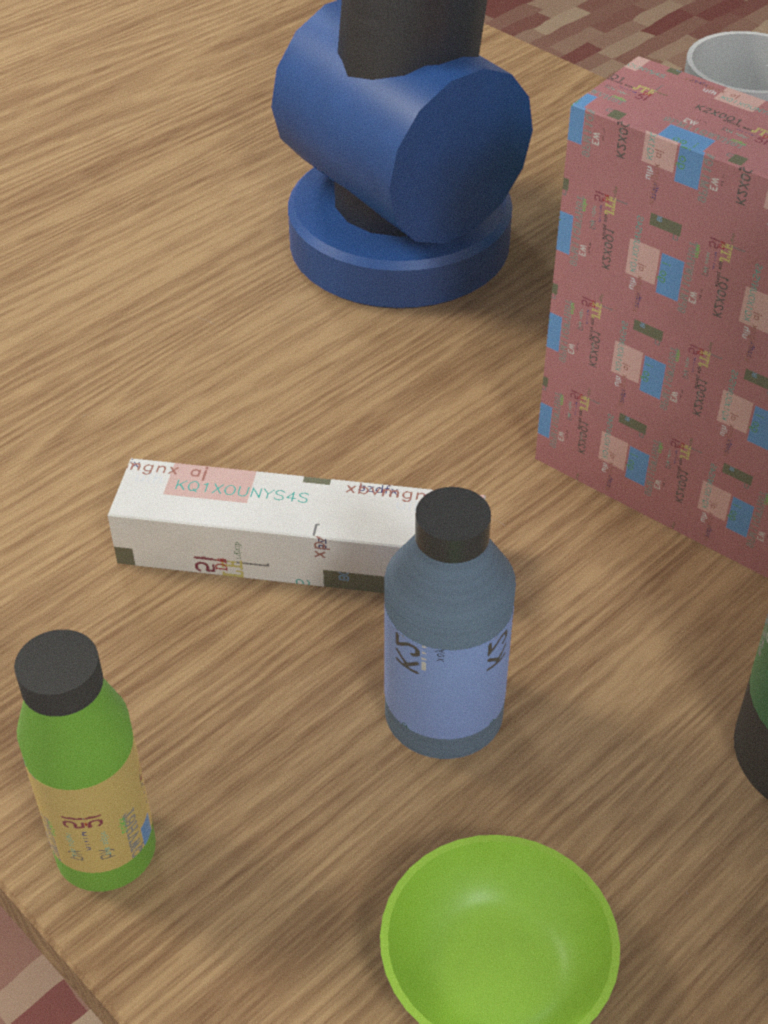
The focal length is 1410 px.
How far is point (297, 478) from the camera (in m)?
0.70
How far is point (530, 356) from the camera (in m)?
0.83
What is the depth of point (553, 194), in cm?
94.8
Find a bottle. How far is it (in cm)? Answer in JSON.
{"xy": [448, 628], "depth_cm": 56.5}
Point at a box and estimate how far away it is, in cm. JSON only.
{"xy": [260, 524], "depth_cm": 68.1}
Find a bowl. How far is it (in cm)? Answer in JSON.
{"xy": [499, 936], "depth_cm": 56.4}
